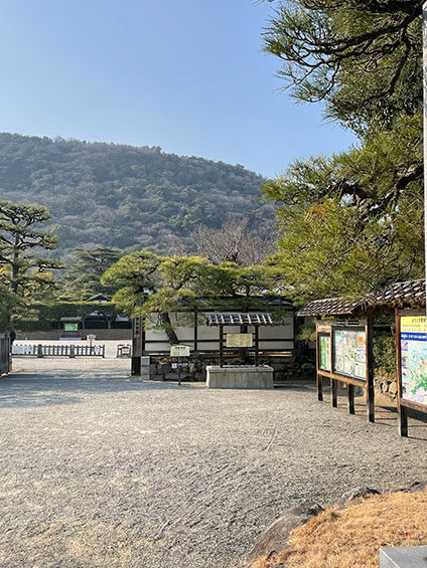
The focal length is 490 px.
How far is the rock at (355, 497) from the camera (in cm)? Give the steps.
Endpoints: (336, 507), (379, 491)
Actual span ≈ 39.7 cm
Span in pixels = √((379 − 336)² + (507 − 491)²) = 46 px
Depth = focal length × actual span ÷ span in pixels = 490 × 39.7 ÷ 46 = 422.9 cm
